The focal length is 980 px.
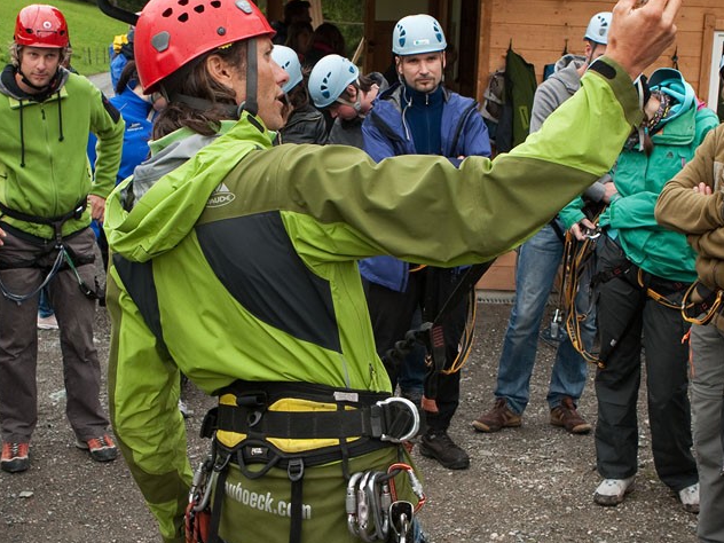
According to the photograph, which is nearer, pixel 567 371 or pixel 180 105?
pixel 180 105

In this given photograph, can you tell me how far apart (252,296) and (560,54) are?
7903 mm

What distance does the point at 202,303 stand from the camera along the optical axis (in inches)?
90.0

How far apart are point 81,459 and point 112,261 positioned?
3746 millimetres

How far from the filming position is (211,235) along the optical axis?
2.20m

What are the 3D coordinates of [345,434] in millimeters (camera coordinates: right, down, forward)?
(-39, 381, 2315)

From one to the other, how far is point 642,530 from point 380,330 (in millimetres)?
1714

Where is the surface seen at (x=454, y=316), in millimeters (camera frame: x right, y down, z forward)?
(547, 267, 5859)

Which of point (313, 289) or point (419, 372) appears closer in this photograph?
point (313, 289)

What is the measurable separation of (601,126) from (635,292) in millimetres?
3340

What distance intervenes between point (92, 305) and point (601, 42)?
3333 mm

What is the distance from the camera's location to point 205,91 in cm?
238

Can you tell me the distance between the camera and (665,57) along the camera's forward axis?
9.77 metres

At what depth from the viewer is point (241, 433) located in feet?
7.86

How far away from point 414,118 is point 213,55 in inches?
137

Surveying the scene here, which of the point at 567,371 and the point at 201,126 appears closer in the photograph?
the point at 201,126

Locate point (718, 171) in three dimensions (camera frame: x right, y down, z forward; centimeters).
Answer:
(154, -43, 426)

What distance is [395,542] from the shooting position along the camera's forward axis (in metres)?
2.36

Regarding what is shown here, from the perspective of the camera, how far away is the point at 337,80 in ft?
19.8

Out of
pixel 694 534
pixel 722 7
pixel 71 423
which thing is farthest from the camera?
pixel 722 7

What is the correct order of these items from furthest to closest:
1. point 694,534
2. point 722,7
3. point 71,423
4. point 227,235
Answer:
point 722,7 → point 71,423 → point 694,534 → point 227,235

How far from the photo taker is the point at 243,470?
93.8 inches

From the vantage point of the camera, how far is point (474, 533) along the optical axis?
5069 mm
